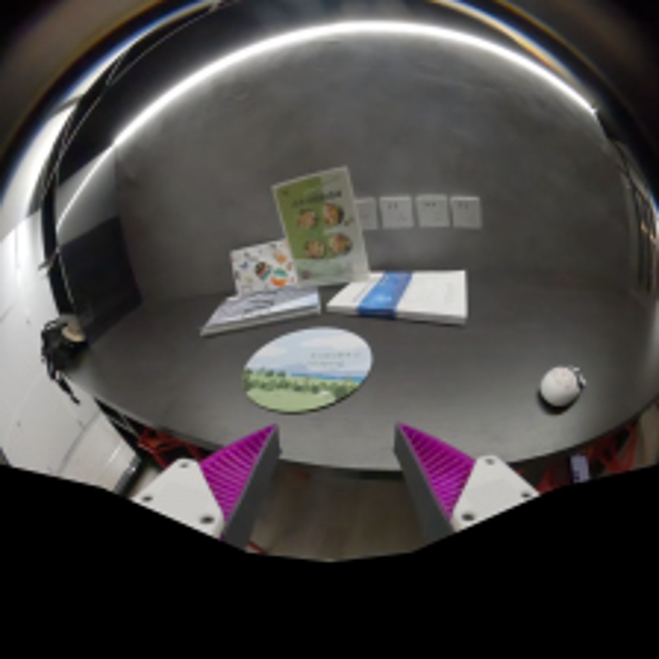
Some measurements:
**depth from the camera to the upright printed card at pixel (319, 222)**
0.641 meters.

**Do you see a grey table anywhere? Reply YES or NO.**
YES.

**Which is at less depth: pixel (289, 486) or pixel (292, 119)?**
Pixel (292, 119).

